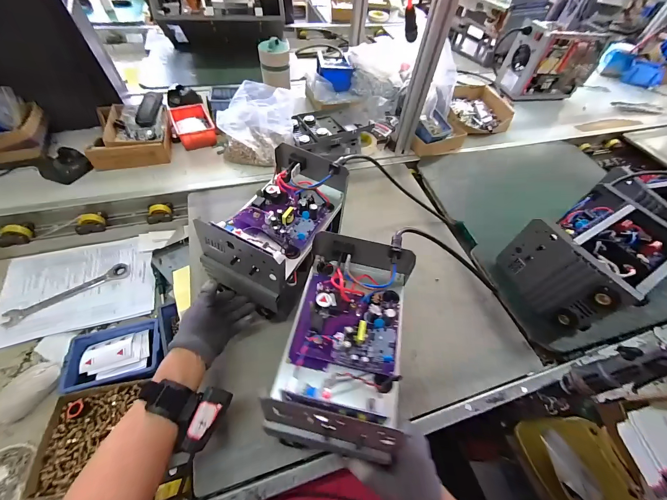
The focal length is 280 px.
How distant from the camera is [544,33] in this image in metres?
0.936

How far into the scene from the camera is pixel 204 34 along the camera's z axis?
101.8 centimetres

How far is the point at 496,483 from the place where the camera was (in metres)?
0.926

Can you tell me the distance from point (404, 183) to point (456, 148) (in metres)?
0.273

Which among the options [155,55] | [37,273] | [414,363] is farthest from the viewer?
[155,55]

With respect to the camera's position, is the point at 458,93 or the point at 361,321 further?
the point at 458,93

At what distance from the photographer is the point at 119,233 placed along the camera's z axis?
2.166ft

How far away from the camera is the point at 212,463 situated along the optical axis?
0.396 meters

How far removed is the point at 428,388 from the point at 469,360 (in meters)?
0.100

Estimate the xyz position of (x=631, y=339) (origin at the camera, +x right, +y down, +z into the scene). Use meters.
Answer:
(0.607, 0.183, 0.571)

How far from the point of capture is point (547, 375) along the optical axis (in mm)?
510

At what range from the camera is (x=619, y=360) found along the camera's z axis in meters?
0.414

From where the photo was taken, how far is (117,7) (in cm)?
128.0

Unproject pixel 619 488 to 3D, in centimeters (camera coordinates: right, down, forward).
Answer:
(44.4, 37.1, 43.6)

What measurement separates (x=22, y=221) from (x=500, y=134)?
1.333 metres

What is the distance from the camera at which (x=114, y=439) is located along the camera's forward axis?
0.964 feet

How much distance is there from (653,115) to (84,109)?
213.2cm

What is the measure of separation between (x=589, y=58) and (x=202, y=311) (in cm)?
152.0

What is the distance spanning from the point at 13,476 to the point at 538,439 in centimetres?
85.7

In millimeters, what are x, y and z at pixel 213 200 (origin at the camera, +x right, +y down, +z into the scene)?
(-285, -117, 669)

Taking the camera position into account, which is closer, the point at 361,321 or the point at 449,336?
the point at 361,321

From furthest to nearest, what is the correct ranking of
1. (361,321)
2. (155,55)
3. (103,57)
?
1. (155,55)
2. (103,57)
3. (361,321)

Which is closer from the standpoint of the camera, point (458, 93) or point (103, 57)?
point (103, 57)
